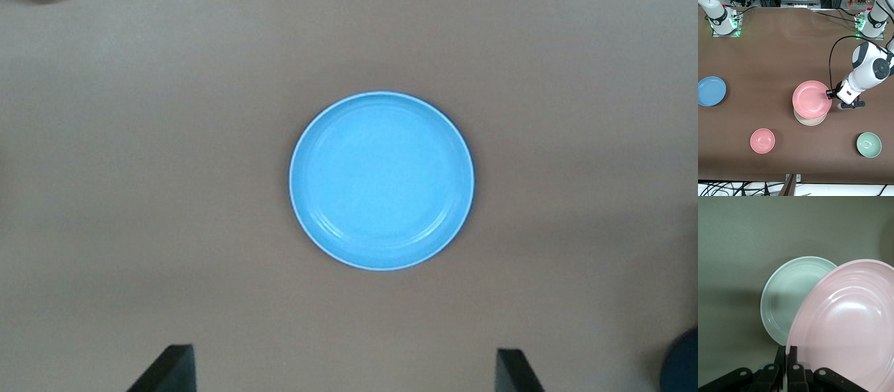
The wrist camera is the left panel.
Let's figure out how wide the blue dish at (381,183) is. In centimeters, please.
About 20.0 centimeters, judging by the image.
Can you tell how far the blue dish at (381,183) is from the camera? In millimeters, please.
Close to 570 millimeters.
